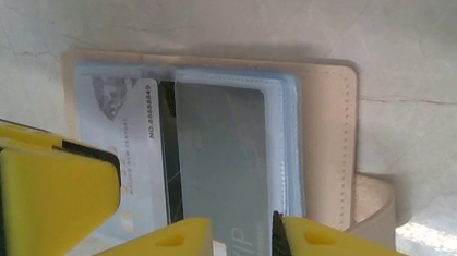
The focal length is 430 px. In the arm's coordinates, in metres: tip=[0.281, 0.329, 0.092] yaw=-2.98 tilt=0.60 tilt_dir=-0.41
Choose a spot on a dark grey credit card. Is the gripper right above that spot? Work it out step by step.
Dark grey credit card: pixel (226, 163)
Where the gripper would land: (347, 143)
Gap right in the image ≈ -0.049 m
Gap up in the image ≈ -0.013 m
Image right, in the arm's axes = (cos(yaw), sin(yaw)) = (cos(-2.98), sin(-2.98)) = (-0.987, -0.161)
Image up, in the arm's axes = (-sin(yaw), cos(yaw)) = (0.161, -0.987)
Move = gap right × image right + gap up × image up = -0.049 × (-0.987, -0.161) + (-0.013) × (0.161, -0.987) = (0.046, 0.021) m
New position = tip + move = (0.281, 0.329) + (0.046, 0.021) = (0.327, 0.350) m
Distance to move = √(0.046² + 0.021²) = 0.051 m
Lined up (within 0.02 m)? 0.051 ≥ 0.02, so no
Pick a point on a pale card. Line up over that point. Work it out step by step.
Pale card: pixel (117, 142)
Where the gripper would land: (347, 143)
Gap right in the image ≈ -0.113 m
Gap up in the image ≈ -0.013 m
Image right, in the arm's axes = (cos(yaw), sin(yaw)) = (cos(-2.98), sin(-2.98)) = (-0.987, -0.161)
Image up, in the arm's axes = (-sin(yaw), cos(yaw)) = (0.161, -0.987)
Move = gap right × image right + gap up × image up = -0.113 × (-0.987, -0.161) + (-0.013) × (0.161, -0.987) = (0.109, 0.031) m
New position = tip + move = (0.281, 0.329) + (0.109, 0.031) = (0.390, 0.360) m
Distance to move = √(0.109² + 0.031²) = 0.113 m
Lined up to begin with (within 0.02 m)? 0.113 ≥ 0.02, so no
